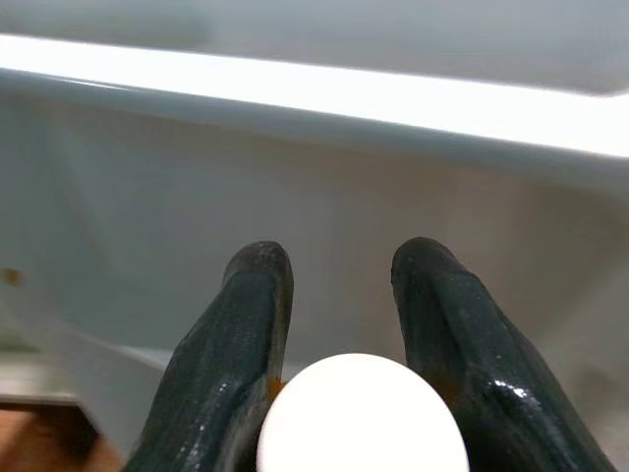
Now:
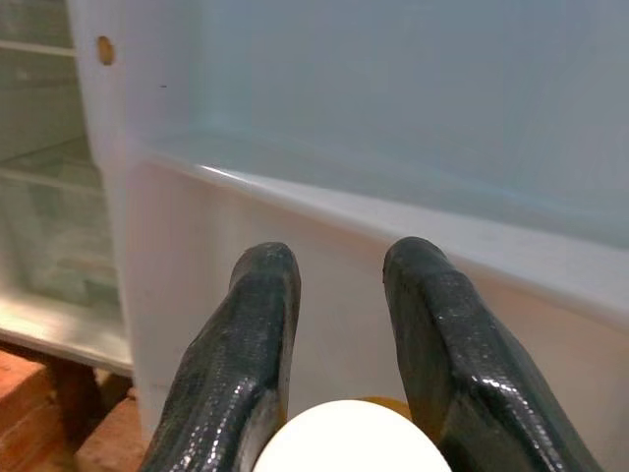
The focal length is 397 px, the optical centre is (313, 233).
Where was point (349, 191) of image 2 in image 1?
hidden
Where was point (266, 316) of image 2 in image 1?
on the gripper
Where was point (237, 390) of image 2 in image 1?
on the gripper
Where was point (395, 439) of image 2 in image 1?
on the gripper
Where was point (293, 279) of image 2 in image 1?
on the gripper
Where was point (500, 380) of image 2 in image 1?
on the gripper
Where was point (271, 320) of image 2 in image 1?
on the gripper
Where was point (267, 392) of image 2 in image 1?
on the gripper
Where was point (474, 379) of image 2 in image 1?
on the gripper
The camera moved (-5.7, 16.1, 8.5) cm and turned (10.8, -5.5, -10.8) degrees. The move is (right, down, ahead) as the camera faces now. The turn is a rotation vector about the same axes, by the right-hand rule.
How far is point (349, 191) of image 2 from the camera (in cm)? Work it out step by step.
Same point in image 1: hidden, so can't triangulate
Depth by eye ≈ 19.9 cm
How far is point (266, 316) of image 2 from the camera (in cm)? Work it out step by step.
Same point in image 1: it moves with the camera, so can't triangulate
Depth by eye ≈ 6.5 cm
